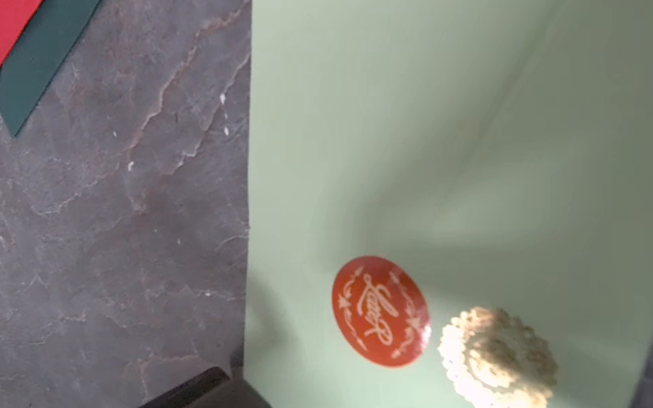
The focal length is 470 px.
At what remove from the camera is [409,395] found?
12.8 centimetres

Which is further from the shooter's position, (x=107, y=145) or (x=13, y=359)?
(x=13, y=359)

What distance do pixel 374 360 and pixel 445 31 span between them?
84mm

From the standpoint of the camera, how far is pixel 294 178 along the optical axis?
13.5 centimetres

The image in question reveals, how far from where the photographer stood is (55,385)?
285 millimetres

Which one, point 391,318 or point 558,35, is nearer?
point 558,35

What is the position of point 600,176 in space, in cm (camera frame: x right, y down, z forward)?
(5.2, -0.5, 9.0)

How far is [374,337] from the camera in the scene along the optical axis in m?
0.131

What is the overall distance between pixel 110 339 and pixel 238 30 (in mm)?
163

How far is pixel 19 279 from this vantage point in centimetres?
28.1

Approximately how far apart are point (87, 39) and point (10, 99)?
0.083 m

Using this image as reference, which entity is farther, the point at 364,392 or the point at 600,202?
the point at 364,392

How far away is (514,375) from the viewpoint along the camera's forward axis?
0.109 m

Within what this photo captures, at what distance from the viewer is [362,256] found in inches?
4.99

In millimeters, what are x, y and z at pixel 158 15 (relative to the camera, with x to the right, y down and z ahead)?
(-56, -58, 154)

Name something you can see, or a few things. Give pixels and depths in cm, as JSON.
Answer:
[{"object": "round red seal", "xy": [380, 310], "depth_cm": 12.7}]

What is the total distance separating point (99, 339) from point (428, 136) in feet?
0.667

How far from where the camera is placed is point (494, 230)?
0.342 feet
